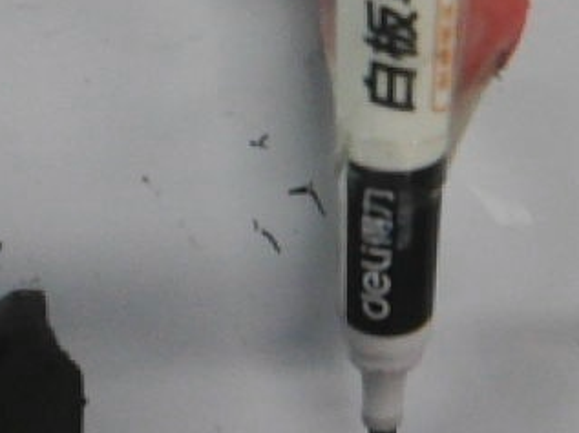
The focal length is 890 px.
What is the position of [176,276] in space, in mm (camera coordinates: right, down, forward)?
(-19, 10, 157)

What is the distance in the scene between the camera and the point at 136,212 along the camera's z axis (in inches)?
5.91

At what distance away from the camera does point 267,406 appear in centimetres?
17.3

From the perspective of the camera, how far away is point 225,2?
130mm

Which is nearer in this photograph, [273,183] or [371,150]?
[371,150]

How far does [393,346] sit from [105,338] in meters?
0.057

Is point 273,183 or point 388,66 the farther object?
point 273,183

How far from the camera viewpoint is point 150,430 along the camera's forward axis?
0.176 m

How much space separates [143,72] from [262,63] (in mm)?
18

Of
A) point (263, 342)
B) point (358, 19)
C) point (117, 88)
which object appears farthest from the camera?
point (263, 342)

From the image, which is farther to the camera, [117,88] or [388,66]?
[117,88]

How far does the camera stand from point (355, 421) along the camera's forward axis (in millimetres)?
175

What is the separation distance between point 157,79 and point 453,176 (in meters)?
0.049

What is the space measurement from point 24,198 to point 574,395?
0.346 feet

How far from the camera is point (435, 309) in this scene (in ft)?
0.524

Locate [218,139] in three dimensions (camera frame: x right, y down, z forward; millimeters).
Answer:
(-11, -12, 143)

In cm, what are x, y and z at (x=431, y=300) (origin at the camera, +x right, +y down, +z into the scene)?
(2.1, 1.2, 13.1)

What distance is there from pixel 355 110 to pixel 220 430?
0.281ft

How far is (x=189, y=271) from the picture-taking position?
0.156m

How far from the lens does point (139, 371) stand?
0.169 metres

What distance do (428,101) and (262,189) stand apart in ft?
0.142

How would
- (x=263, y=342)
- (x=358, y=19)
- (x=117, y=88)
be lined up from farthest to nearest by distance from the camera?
(x=263, y=342)
(x=117, y=88)
(x=358, y=19)

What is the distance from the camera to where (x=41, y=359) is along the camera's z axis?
0.316 feet
